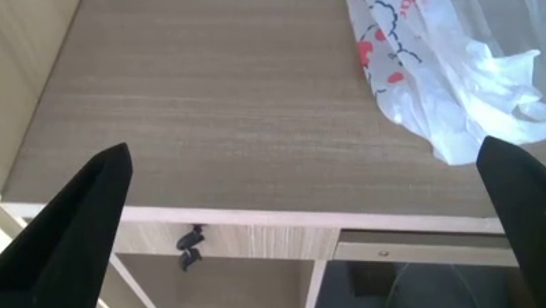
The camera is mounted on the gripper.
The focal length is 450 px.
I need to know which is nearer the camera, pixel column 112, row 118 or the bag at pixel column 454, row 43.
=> I'd say the bag at pixel column 454, row 43.
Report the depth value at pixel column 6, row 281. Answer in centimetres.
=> Its depth is about 7.9 centimetres.
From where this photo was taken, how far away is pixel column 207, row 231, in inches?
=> Roughly 17.4 inches from the viewpoint.
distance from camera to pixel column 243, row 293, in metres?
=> Pixel column 243, row 293 sits about 0.934 metres away.
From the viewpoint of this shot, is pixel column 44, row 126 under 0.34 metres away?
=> no
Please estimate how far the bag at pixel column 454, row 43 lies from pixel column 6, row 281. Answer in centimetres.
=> It comes to 35.1 centimetres.
